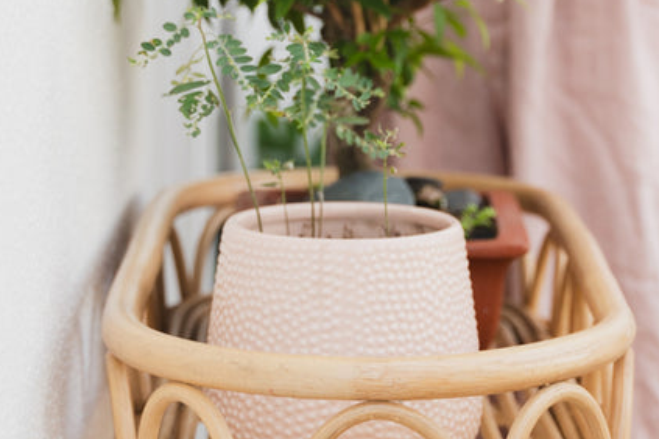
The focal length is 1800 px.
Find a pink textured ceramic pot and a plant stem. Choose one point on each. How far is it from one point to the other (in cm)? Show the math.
Pink textured ceramic pot: pixel (343, 321), depth ~ 92.4 cm
Plant stem: pixel (228, 120), depth ~ 97.4 cm
Offset in the image plane ~ 12.0 cm
Depth offset = 97.4 - 92.4 = 5.0 cm
Straight-line distance = sqrt(offset in the image plane**2 + depth offset**2) = sqrt(12.0**2 + 5.0**2) = 13.0 cm
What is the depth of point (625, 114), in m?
1.42
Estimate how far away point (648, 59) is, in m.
1.41
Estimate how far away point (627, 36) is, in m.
1.41
